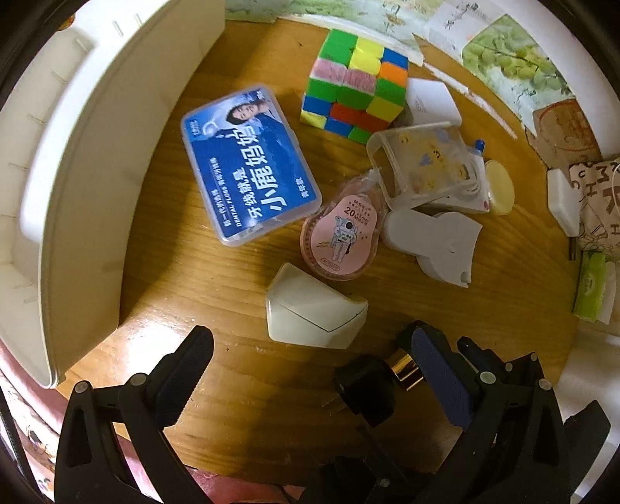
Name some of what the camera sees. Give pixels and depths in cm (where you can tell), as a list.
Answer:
- white bin (78,163)
- blue floss box (248,167): 11.4 cm
- pink tape roller (341,237): 14.0 cm
- white wedge-shaped case (316,310): 13.3 cm
- colour cube (355,91): 10.2 cm

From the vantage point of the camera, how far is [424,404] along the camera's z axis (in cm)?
17.8

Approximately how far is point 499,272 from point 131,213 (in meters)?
0.320

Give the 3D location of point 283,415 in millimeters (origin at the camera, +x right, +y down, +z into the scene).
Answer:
(-22, 123, 159)

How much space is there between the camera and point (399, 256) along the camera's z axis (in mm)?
165

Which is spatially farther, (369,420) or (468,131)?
(468,131)

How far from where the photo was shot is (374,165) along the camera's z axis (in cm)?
13.6

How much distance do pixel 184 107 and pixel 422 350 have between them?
21.9cm

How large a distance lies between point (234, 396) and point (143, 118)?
0.203m

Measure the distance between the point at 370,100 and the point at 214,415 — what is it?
9.55 inches

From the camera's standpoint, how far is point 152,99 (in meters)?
0.099

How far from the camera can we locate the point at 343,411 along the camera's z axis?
0.545ft

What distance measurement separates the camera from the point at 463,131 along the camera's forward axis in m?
0.171

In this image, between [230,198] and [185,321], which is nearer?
[230,198]

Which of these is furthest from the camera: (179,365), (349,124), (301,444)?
(301,444)

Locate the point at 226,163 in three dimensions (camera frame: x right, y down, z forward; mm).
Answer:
(-44, -51, 113)

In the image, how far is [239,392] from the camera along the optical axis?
0.153 metres

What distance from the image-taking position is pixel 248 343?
0.152m
